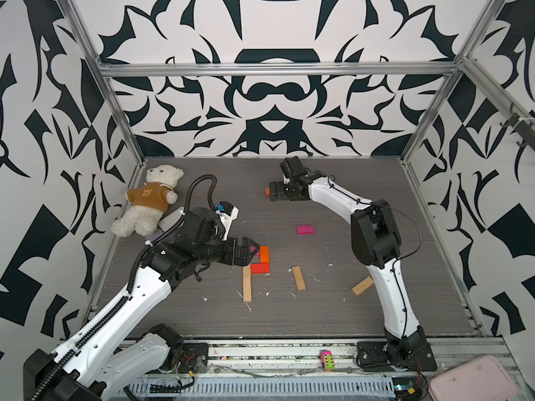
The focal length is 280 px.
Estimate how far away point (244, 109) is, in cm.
109.3
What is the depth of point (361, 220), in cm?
60.1
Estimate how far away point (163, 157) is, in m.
1.268
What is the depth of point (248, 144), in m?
1.226
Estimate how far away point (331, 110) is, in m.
1.104
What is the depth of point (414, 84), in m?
1.016
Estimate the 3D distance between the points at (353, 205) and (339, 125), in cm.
60.9
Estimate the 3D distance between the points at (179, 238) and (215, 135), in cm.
68.7
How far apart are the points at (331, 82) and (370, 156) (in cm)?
43.6
